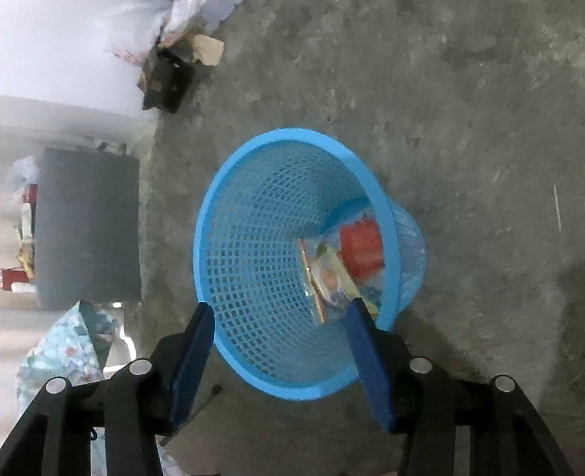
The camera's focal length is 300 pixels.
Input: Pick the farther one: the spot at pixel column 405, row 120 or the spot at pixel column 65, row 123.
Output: the spot at pixel column 65, row 123
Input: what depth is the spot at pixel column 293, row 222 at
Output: around 0.425 m
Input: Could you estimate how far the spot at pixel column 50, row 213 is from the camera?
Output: around 0.759 m
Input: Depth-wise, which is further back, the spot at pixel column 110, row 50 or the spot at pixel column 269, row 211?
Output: the spot at pixel column 110, row 50
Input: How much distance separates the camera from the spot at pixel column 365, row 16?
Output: around 0.424 m
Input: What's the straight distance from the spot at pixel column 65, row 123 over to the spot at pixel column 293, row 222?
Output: around 1.004 m
